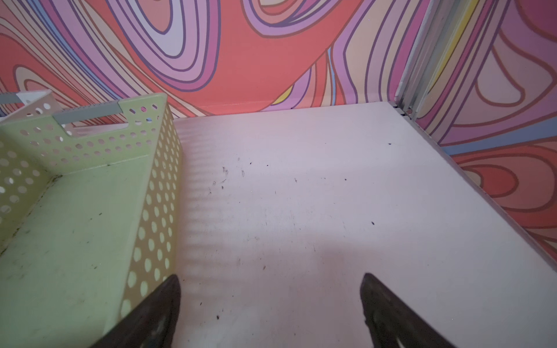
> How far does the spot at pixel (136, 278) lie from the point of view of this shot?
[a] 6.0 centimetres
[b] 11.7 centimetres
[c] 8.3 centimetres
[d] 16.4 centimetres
b
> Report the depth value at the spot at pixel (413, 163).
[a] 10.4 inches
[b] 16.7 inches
a
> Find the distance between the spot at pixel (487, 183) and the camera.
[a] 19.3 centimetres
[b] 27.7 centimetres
b
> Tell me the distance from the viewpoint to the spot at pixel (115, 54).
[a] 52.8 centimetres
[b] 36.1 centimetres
b
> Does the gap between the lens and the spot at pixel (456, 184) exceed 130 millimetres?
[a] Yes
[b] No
a
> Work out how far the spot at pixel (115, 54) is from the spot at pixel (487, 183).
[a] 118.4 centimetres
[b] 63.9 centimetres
b
